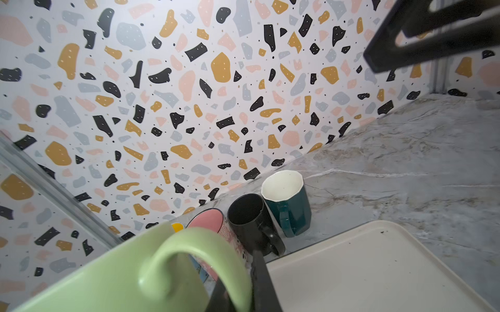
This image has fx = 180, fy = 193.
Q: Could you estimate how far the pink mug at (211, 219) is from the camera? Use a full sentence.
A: The distance from the camera to the pink mug at (211, 219) is 365mm.
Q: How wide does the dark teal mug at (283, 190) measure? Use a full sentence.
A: Side to side, the width of the dark teal mug at (283, 190) is about 71mm.
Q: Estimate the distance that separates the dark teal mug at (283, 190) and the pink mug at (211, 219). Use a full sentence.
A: The 3D distance between the dark teal mug at (283, 190) and the pink mug at (211, 219) comes to 164mm.
